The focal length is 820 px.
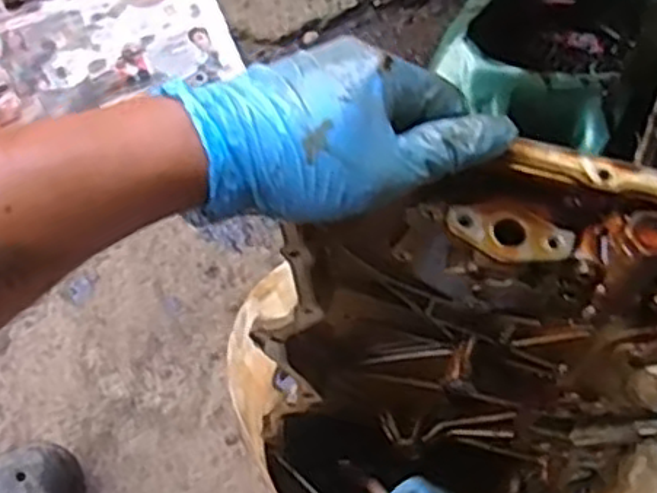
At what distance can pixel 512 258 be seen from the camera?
1.192 ft

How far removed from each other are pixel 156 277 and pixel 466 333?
1.242ft

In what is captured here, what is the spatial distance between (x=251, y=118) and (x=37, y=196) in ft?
0.28

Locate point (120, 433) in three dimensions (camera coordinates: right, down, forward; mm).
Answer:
(-180, 163, 726)

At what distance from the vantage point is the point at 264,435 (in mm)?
687

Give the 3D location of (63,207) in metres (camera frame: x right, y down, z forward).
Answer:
(-0.091, -0.013, 0.291)

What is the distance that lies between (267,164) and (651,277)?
0.19 meters

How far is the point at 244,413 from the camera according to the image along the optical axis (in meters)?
0.66

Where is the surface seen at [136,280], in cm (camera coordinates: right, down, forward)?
(-18.0, 3.3, 78.7)

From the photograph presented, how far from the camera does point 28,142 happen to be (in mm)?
296

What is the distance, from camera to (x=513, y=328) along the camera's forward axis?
489mm

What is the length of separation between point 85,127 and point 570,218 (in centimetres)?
21.7

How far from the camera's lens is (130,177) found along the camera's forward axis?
0.989 feet

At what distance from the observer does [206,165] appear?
1.024ft

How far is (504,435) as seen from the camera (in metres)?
0.63

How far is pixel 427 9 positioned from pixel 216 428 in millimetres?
525

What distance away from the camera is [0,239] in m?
0.28
